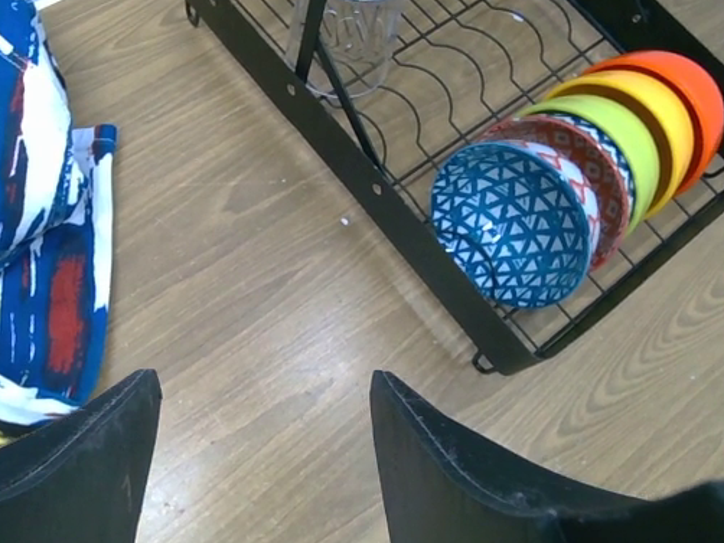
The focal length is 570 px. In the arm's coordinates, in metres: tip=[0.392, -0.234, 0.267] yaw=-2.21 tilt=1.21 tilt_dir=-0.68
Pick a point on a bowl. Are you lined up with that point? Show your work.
Bowl: pixel (512, 205)
Going straight down, the gripper lands at: (244, 458)
Offset right in the picture ≈ 0.171 m
Offset up in the picture ≈ 0.156 m
Picture right, in the arm's axes = (cos(yaw), sin(yaw)) = (cos(-2.21), sin(-2.21)) = (-0.597, -0.803)
Picture up, in the arm's axes = (-sin(yaw), cos(yaw)) = (0.803, -0.597)
Move = offset right × picture right + offset up × picture up = 0.171 × (-0.597, -0.803) + 0.156 × (0.803, -0.597) = (0.023, -0.230) m
Goal = tip + move = (0.392, -0.234) + (0.023, -0.230) = (0.415, -0.464) m
Distance to move = √(0.023² + (-0.230)²) = 0.231 m
Lined up (within 0.02 m)? 0.231 ≥ 0.02, so no
